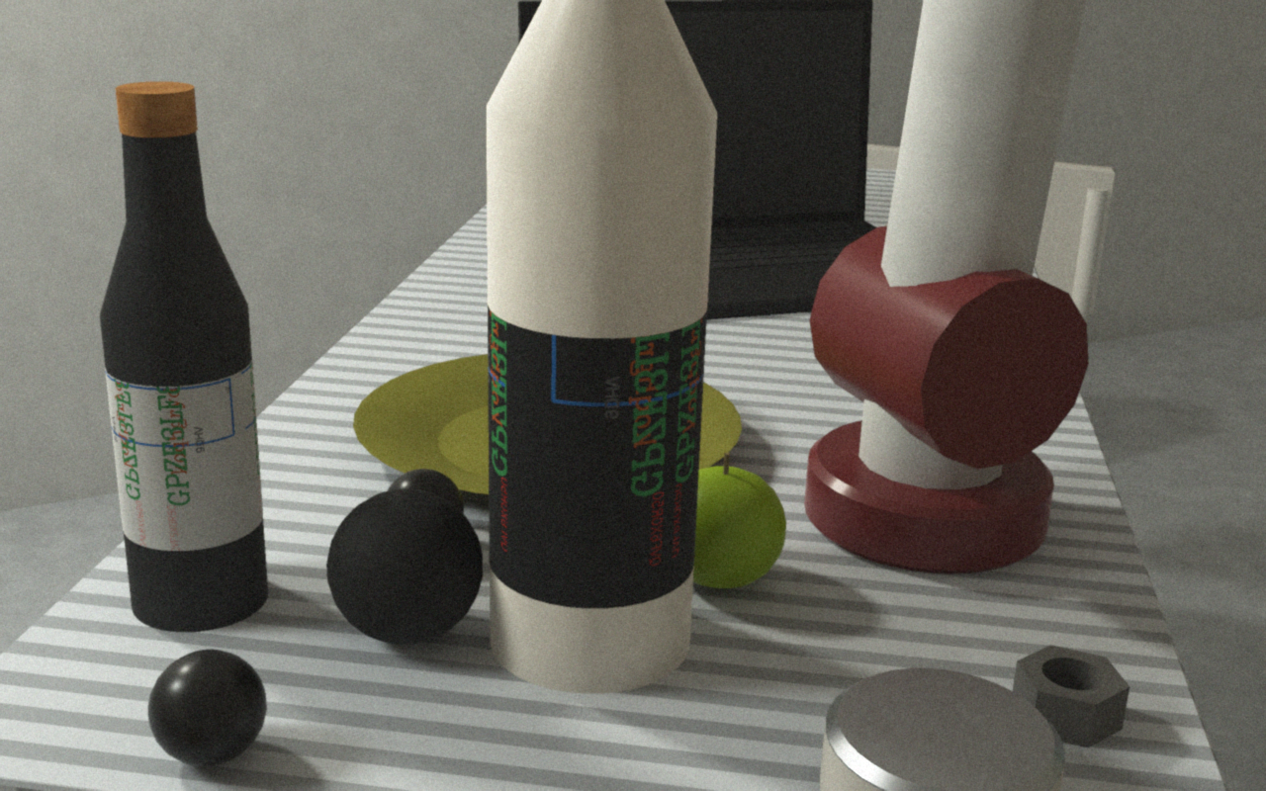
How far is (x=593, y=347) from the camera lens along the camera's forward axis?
0.539 meters

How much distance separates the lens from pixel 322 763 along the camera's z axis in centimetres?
54.4

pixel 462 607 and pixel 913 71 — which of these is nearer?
pixel 462 607

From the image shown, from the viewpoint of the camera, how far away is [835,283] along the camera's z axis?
729 millimetres

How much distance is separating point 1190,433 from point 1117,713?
119.65 inches

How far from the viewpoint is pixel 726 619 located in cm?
65.4

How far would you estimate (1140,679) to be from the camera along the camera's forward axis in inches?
24.29

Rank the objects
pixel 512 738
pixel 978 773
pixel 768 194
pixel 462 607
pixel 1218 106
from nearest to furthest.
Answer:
pixel 978 773
pixel 512 738
pixel 462 607
pixel 768 194
pixel 1218 106

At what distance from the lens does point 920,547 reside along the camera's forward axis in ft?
2.274

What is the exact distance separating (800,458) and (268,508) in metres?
0.297

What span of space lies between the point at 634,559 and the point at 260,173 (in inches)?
95.38

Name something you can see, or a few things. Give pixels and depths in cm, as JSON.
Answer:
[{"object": "ball", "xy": [207, 708], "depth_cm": 51.9}, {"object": "bottle", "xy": [180, 384], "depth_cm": 58.8}]

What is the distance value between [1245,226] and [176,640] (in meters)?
4.036

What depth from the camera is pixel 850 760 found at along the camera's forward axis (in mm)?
502

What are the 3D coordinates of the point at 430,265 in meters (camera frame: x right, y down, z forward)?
(-0.164, -0.105, 1.167)

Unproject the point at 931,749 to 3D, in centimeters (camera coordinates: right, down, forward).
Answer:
(10.4, 12.4, 50.5)

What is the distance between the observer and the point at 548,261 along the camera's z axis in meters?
0.531

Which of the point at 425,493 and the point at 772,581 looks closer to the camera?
the point at 425,493
